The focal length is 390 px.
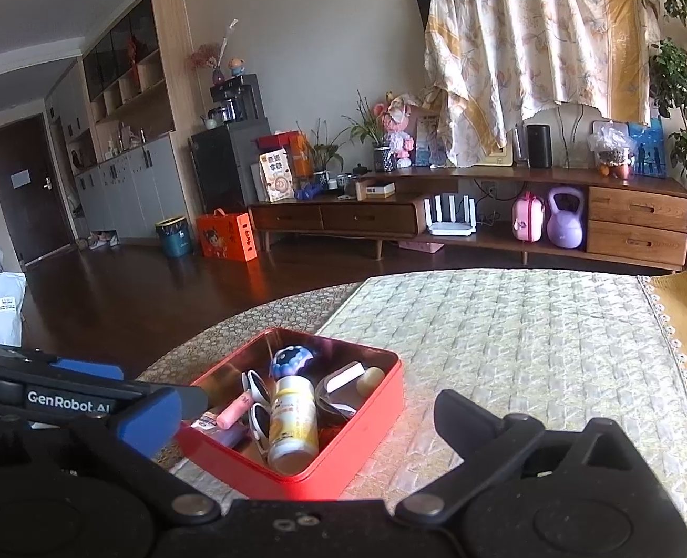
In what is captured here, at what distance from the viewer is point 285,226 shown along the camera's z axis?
2387 millimetres

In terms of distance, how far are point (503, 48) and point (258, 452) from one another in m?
1.906

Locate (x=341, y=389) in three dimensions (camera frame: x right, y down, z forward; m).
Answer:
(-0.001, 0.107, 0.372)

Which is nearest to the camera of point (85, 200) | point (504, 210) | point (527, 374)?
point (527, 374)

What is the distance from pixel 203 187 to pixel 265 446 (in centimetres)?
267.4

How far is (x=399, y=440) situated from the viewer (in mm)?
355

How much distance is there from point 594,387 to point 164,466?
0.477m

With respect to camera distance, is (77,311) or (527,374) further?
(77,311)

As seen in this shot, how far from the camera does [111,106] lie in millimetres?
3156

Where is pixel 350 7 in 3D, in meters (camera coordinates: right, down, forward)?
(0.075, -1.571, 1.867)

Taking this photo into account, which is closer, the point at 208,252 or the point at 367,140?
the point at 367,140

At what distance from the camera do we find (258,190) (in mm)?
2460

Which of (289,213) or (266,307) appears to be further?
(289,213)

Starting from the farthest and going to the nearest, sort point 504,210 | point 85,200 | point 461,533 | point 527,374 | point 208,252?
point 85,200 > point 208,252 > point 504,210 > point 527,374 > point 461,533

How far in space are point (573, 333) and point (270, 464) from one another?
41.6 cm

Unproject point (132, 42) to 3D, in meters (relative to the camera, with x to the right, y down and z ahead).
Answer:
(-1.760, -2.098, 2.584)

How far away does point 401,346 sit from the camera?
1.669ft

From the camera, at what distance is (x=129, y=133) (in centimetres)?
336.9

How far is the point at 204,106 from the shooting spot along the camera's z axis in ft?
8.953

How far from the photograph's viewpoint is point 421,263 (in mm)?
2037

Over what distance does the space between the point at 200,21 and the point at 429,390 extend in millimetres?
3219

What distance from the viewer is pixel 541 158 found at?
166.0 cm

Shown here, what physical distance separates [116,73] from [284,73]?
192.7 cm
